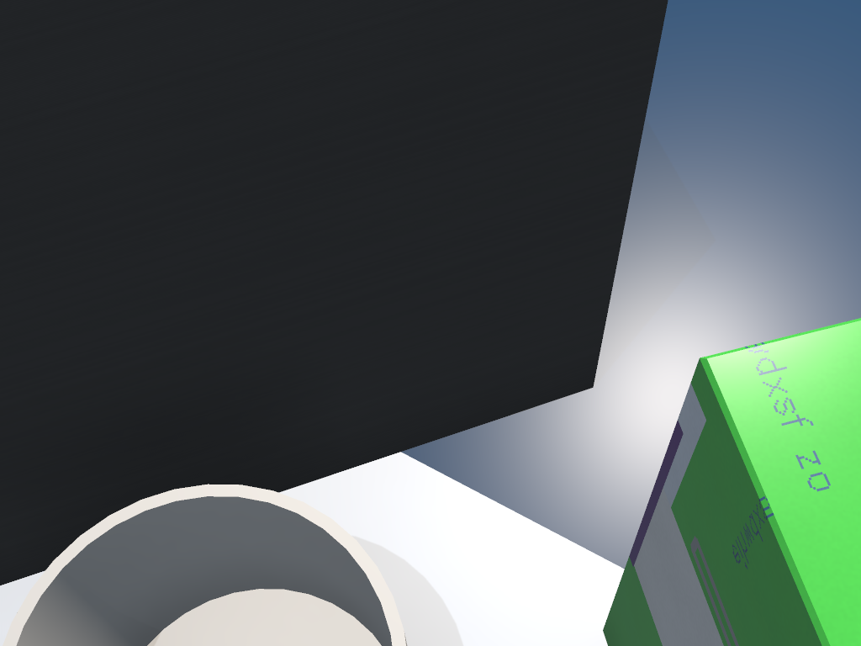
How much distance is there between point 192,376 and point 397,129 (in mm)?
88

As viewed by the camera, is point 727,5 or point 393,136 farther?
point 727,5

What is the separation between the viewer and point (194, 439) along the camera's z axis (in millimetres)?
300

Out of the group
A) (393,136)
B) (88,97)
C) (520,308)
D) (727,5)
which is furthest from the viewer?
(727,5)

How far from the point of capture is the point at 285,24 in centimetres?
19.0

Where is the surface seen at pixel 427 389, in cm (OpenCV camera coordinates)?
(-0.1, 1.9, 32.2)

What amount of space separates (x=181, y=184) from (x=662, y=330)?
0.199 m

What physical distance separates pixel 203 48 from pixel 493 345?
0.145 metres

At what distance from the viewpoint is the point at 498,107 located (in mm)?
227

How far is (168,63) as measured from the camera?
0.619 feet

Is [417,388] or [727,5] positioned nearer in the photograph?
[417,388]

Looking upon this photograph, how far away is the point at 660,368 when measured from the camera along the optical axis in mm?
363

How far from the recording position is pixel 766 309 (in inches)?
14.64

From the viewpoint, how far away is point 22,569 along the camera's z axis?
33.1cm

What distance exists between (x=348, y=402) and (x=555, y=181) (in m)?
0.092

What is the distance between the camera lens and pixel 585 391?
1.180 feet

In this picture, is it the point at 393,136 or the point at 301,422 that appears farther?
the point at 301,422

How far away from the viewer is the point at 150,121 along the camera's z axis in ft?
0.650

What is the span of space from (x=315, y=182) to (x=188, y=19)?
52mm

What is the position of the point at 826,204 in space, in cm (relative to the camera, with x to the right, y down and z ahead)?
(13.6, -4.0, 39.2)

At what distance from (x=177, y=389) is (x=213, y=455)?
0.040m

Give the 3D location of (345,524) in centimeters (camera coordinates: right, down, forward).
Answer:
(-2.5, 6.0, 34.0)

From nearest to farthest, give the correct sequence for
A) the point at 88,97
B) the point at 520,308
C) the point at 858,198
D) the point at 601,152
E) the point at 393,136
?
the point at 88,97 < the point at 393,136 < the point at 601,152 < the point at 520,308 < the point at 858,198
